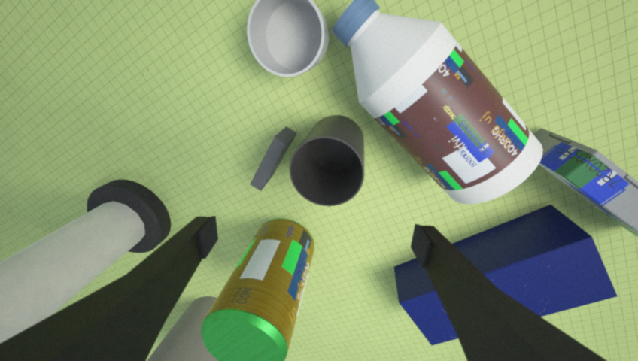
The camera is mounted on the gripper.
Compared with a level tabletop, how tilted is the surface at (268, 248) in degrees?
90 deg
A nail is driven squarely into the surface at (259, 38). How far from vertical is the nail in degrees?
88 deg
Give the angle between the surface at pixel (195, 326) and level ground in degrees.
88 deg
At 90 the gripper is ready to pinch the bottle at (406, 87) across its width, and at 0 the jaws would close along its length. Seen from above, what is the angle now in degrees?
41 deg
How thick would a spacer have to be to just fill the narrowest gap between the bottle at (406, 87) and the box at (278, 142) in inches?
2.5 inches
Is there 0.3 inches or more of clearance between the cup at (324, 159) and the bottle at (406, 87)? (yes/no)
Yes
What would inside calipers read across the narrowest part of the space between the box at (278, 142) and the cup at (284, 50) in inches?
1.8 inches
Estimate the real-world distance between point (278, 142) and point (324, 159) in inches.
1.9 inches
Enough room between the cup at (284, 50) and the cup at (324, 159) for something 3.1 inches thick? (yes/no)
No
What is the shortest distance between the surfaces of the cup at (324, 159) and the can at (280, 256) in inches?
2.8 inches
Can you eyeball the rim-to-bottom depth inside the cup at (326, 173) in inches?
2.5 inches
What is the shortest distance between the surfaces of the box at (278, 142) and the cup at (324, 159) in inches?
0.5 inches
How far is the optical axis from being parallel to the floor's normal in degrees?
26 deg
